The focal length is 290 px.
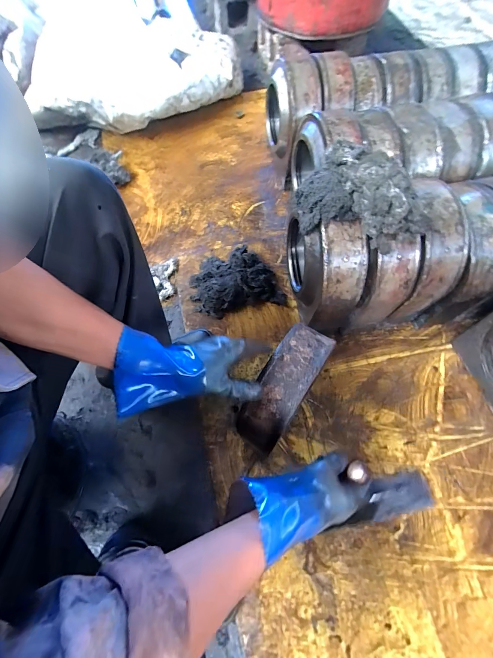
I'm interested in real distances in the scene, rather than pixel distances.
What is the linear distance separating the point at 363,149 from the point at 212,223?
58.8 cm

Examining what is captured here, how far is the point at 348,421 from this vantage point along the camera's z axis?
69.0cm

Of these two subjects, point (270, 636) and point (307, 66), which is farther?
point (307, 66)

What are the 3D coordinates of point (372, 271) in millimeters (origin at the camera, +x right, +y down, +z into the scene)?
(249, -114, 569)

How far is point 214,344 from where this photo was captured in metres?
0.43

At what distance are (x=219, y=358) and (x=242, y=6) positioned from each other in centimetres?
184.0

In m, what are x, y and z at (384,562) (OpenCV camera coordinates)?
(0.270, 0.457, 0.576)

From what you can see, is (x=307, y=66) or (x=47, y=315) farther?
(x=307, y=66)

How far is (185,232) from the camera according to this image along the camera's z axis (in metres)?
0.95

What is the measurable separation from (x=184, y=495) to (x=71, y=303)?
19.63 inches

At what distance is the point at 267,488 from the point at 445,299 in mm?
579

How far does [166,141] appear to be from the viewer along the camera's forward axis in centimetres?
112.9

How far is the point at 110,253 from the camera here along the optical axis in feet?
1.30

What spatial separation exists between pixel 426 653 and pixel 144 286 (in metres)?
0.82

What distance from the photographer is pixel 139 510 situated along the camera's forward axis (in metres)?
0.62

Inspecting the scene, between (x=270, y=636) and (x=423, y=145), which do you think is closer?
(x=270, y=636)

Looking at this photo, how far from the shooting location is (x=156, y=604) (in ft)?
0.75

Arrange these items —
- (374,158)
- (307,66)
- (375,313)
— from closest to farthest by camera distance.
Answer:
(374,158) → (375,313) → (307,66)

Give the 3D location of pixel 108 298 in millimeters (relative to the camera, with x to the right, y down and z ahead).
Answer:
(-208, -46, 429)

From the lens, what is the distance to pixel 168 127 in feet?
4.10

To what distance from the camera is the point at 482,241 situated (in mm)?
581

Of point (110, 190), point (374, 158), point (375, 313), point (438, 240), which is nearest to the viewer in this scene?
point (110, 190)

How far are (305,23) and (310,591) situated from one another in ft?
5.87
